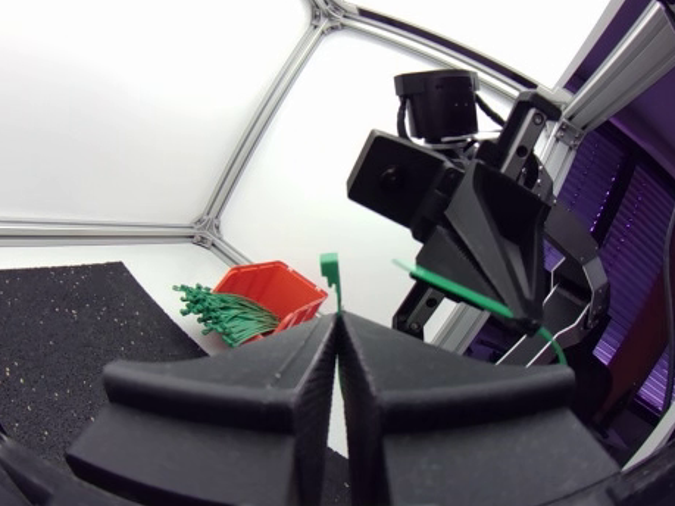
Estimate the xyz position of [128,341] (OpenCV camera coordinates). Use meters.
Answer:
(-0.305, 0.136, 0.409)

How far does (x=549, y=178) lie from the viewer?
0.825 ft

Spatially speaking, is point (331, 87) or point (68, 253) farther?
point (331, 87)

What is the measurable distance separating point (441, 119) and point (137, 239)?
72.6 cm

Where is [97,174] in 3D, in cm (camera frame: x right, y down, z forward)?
(-48.8, -15.0, 53.7)

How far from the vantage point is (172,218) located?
82.1 cm

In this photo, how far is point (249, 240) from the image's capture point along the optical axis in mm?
920

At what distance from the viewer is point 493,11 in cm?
47.1

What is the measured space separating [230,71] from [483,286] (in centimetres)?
78.8

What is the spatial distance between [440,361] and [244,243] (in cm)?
91.5

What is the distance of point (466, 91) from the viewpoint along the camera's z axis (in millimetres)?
213

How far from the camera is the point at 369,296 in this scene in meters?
0.827

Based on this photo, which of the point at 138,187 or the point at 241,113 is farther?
the point at 241,113

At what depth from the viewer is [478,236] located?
126 mm

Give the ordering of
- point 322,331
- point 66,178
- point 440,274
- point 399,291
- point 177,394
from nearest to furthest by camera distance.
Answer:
point 177,394
point 322,331
point 440,274
point 66,178
point 399,291

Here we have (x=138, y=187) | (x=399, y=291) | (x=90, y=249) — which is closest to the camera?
(x=90, y=249)

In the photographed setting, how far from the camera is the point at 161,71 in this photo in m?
0.526

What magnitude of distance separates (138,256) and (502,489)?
0.774 metres

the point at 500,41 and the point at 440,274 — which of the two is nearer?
the point at 440,274

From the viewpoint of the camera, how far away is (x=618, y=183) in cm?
194.1

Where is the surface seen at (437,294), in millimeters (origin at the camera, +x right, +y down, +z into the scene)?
(58, 25, 188)

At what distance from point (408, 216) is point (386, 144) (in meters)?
0.044

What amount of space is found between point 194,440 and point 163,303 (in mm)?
620
